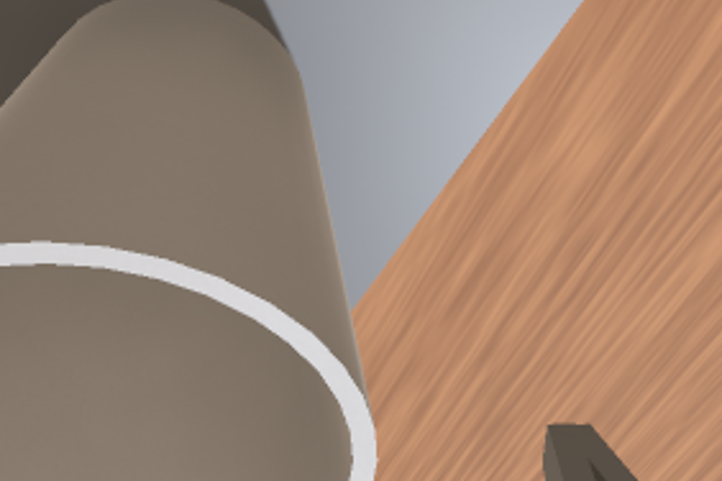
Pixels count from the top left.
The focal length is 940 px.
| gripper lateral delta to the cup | 2.3 cm left |
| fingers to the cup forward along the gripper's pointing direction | 4.4 cm |
